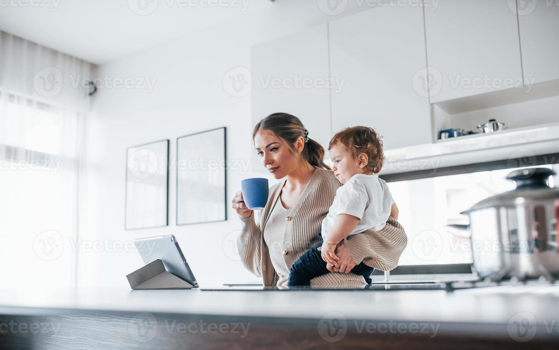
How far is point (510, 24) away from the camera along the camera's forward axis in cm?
205

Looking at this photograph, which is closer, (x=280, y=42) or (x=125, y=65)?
(x=280, y=42)

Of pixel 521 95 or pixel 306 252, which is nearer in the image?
pixel 306 252

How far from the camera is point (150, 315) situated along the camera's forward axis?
62 centimetres

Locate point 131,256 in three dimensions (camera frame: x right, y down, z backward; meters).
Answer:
(-1.23, 0.67, -3.80)

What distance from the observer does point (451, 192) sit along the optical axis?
8.32 feet

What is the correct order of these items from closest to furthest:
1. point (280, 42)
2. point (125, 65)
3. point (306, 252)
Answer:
point (306, 252) → point (280, 42) → point (125, 65)

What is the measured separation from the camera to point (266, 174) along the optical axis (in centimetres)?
294

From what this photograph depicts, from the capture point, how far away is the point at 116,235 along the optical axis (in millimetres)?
3918

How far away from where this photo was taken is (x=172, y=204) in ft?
11.7

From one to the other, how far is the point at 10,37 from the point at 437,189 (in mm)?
3511

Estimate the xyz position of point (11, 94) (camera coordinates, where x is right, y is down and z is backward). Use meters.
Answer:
(-2.17, -0.65, -3.71)

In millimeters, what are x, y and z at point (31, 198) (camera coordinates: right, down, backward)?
(-2023, 194, -3729)

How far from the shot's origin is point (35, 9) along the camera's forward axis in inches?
134

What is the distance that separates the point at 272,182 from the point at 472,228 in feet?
8.04

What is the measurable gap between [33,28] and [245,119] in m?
1.95

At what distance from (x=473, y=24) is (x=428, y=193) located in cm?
94

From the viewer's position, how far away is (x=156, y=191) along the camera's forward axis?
3.68 metres

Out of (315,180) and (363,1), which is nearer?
(315,180)

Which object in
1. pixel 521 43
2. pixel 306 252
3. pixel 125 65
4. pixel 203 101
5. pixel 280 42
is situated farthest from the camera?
pixel 125 65

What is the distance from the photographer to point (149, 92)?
12.9ft

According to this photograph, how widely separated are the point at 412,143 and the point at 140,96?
8.58 feet

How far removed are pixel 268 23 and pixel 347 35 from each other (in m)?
0.89
